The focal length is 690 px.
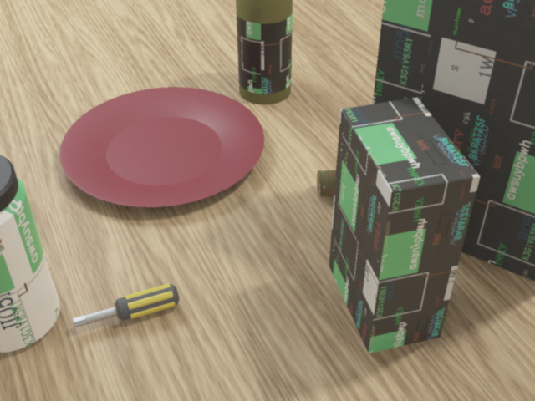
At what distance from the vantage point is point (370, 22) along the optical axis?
974 millimetres

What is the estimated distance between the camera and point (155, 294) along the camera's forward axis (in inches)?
22.32

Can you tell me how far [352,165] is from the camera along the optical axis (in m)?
0.50

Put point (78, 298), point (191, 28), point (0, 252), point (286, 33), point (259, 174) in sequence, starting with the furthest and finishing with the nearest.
point (191, 28)
point (286, 33)
point (259, 174)
point (78, 298)
point (0, 252)

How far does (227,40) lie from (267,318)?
48.4 centimetres

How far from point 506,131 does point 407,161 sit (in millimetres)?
121

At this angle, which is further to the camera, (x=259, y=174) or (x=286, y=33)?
(x=286, y=33)

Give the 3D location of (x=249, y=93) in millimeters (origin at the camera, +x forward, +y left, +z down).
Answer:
(811, 21, -126)

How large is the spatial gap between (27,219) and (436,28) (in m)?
0.33

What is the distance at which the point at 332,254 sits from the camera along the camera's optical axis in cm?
59.8

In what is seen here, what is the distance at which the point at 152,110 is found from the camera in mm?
793

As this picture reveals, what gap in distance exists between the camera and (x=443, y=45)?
20.55 inches

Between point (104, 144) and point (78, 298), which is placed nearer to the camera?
point (78, 298)

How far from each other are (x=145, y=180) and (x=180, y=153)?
5.5 cm

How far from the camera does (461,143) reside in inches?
22.13

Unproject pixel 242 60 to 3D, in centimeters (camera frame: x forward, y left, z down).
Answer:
(79.1, 2.8, -16.0)

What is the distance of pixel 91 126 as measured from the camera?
30.00 inches

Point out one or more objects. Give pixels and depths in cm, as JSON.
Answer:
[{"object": "screwdriver", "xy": [135, 305], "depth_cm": 56.0}, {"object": "plate", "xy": [161, 147], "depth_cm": 74.6}]
